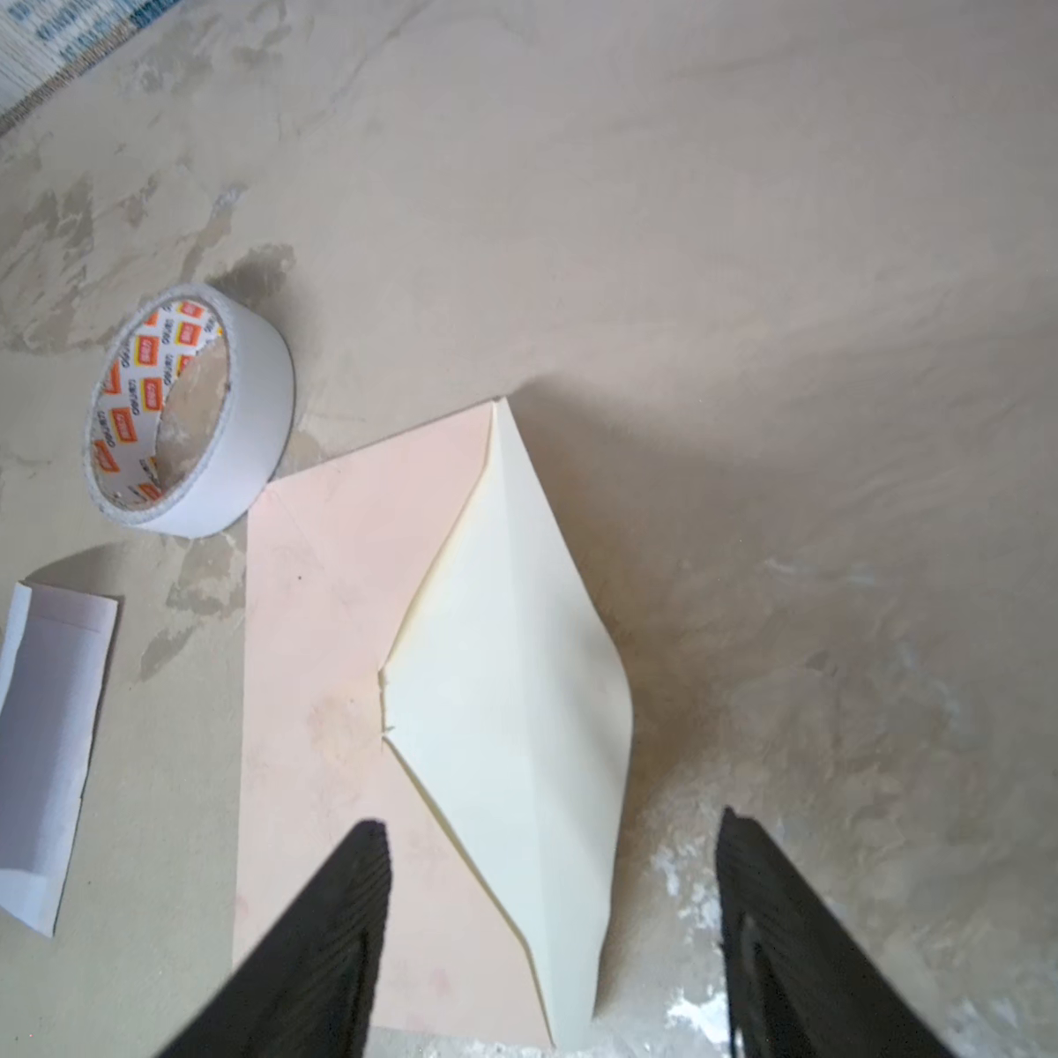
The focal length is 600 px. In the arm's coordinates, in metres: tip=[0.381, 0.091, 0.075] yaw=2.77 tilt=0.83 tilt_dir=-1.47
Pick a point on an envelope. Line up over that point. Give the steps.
Envelope: at (437, 685)
Spot straight below the gripper: (656, 800)
Offset right in the picture ≈ -0.066 m
Offset up in the picture ≈ 0.026 m
Picture right, in the arm's axes = (cos(yaw), sin(yaw)) = (cos(2.77), sin(2.77)) = (-0.932, 0.363)
Picture up, in the arm's axes = (-sin(yaw), cos(yaw)) = (-0.363, -0.932)
Move = offset right × picture right + offset up × picture up = -0.066 × (-0.932, 0.363) + 0.026 × (-0.363, -0.932) = (0.052, -0.048) m
New position = tip + move = (0.381, 0.091) + (0.052, -0.048) = (0.433, 0.043) m
Length of the move = √(0.052² + (-0.048)²) = 0.071 m
Already lined up (within 0.02 m)? 0.071 ≥ 0.02, so no
